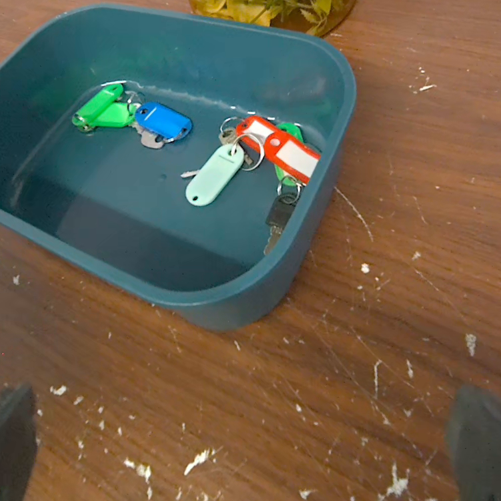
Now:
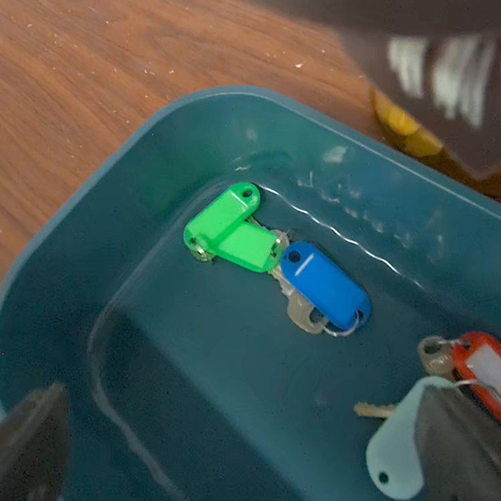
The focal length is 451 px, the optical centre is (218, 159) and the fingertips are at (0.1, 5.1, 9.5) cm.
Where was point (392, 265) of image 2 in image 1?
[206, 98]
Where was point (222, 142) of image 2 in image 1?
[95, 55]
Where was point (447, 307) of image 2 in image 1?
[238, 111]
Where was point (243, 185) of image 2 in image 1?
[112, 84]
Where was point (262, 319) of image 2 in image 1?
[125, 150]
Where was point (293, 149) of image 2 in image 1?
[142, 47]
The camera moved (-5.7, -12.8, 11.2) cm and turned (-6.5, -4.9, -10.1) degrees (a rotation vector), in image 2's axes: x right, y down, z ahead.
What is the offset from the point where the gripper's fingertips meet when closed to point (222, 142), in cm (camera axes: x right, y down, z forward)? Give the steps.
In image 1: (95, 55)
Lens distortion: small
With the camera's turn undone = (95, 55) rotated by (6.5, 4.9, 10.1) degrees = (157, -15)
Parallax in y = -15 - 142 = -157 px
Pixels from centre = -15 - 159 = -174 px
Depth = (focal length * move down - pixels from centre * move ahead) / parallax = (451 * (-12.8) - (-174) * 11.2) / (-157) = (-5772.8 - (-1948.8)) / (-157) = -3824 / (-157) = 24.4 cm
Right of the camera = (x - centre x) * depth / focal length = (222 - 218) * 24.4 / 451 = 0.2 cm
Down from the camera = (y - centre y) * depth / focal length = (142 - 159) * 24.4 / 451 = -0.9 cm
From the fingertips = (right, down, depth) - fingertips = (0.2, -0.9, 24.4) - (0.1, 5.1, 9.5) = (0.1, -6.0, 14.9) cm
Would closing now pinch that exact spot? no
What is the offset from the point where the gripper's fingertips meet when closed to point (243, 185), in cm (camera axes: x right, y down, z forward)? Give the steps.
In image 1: (112, 84)
Lens distortion: small
With the camera's turn undone = (112, 84) rotated by (6.5, 4.9, 10.1) degrees = (169, 18)
Parallax in y = 18 - 185 = -167 px
Pixels from centre = 18 - 159 = -141 px
Depth = (focal length * move down - pixels from centre * move ahead) / parallax = (451 * (-12.8) - (-141) * 11.2) / (-167) = (-5772.8 - (-1579.2)) / (-167) = -4193.6 / (-167) = 25.1 cm
Right of the camera = (x - centre x) * depth / focal length = (243 - 218) * 25.1 / 451 = 1.4 cm
Down from the camera = (y - centre y) * depth / focal length = (185 - 159) * 25.1 / 451 = 1.4 cm
From the fingertips = (right, down, depth) - fingertips = (1.4, 1.4, 25.1) - (0.1, 5.1, 9.5) = (1.3, -3.7, 15.6) cm
Would closing now pinch that exact spot? no
